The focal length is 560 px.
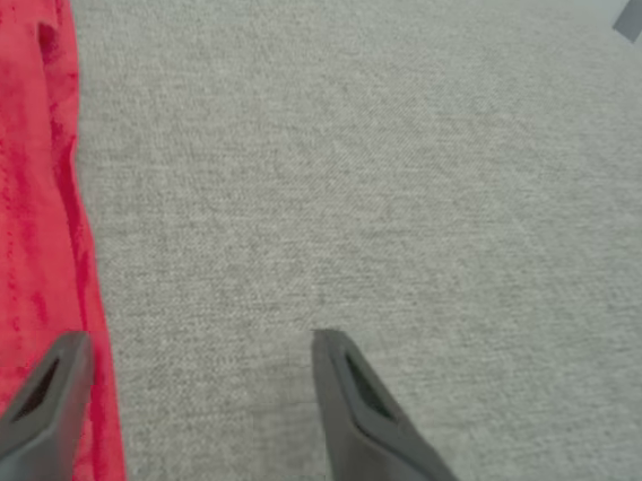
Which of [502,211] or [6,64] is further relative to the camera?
[502,211]

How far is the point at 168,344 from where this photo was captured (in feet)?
0.343

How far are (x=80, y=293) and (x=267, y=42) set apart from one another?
12.6 cm

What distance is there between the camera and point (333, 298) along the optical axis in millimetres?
126

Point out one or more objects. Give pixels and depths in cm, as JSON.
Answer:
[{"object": "hem", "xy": [90, 269], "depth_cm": 10.8}]

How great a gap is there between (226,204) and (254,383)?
0.049 m

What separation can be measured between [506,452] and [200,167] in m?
0.093

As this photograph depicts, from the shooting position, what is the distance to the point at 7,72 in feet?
0.442

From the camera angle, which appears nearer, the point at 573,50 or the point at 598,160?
the point at 598,160

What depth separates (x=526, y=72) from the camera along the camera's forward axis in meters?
0.237

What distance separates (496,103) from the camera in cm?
21.1

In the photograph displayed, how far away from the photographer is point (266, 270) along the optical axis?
0.125 meters

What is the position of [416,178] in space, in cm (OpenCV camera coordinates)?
(2.5, -1.6, 16.5)

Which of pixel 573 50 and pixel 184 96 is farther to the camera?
pixel 573 50

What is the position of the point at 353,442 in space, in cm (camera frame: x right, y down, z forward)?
(0.5, 3.0, 8.3)

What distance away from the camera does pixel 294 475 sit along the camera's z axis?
95mm

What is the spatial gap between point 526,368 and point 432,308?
2.2 cm

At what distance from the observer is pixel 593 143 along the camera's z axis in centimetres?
21.0
